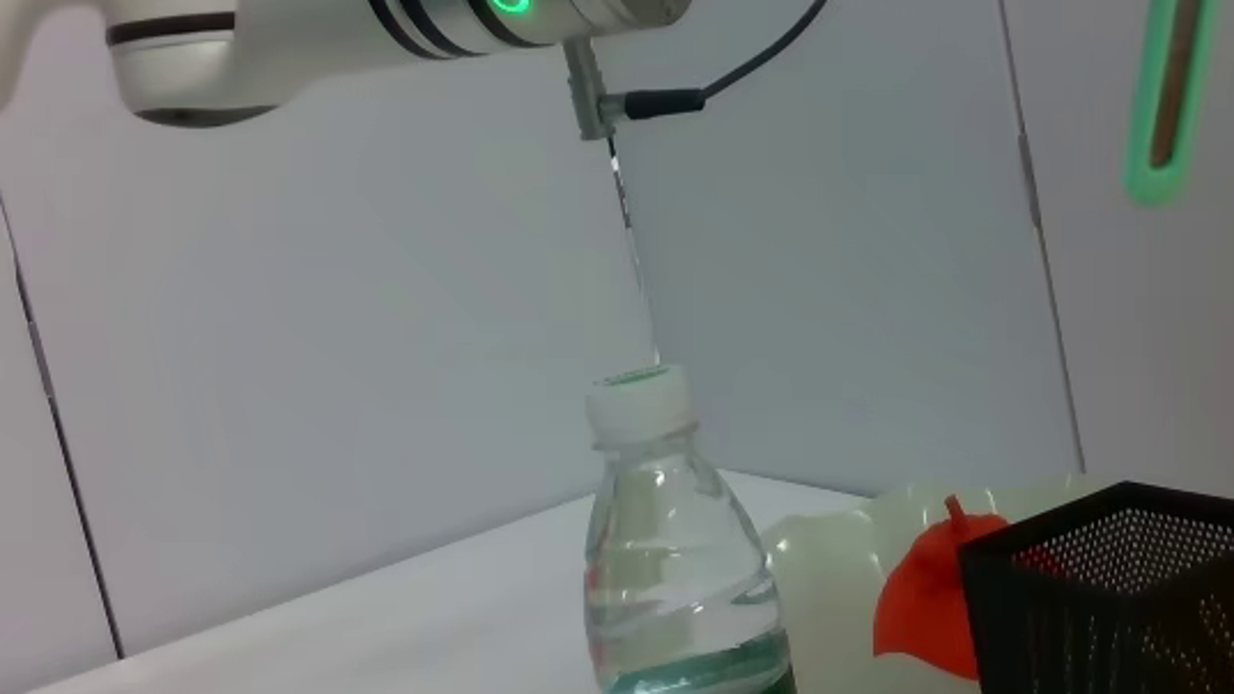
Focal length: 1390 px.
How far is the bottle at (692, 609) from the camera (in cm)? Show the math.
Real size ≈ 5.7 cm
Opposite edges: (589, 629), (776, 593)
Size in the image = √((776 - 589)² + (629 - 593)²) = 190 px
Distance from the camera = focal length × real size / size in the image = 1390 × 5.7 / 190 = 41.7 cm
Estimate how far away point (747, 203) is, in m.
0.91
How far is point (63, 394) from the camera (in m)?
0.85
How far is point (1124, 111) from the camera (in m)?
0.63
